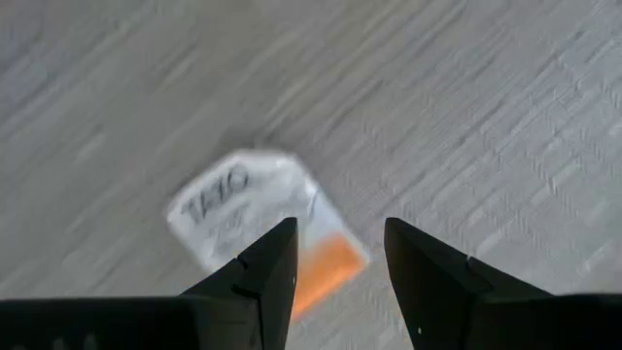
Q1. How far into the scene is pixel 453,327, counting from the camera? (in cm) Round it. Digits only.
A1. 6

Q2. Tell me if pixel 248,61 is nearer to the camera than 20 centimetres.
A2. yes

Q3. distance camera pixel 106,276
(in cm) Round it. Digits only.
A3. 15

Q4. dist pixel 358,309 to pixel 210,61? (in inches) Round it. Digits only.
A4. 6

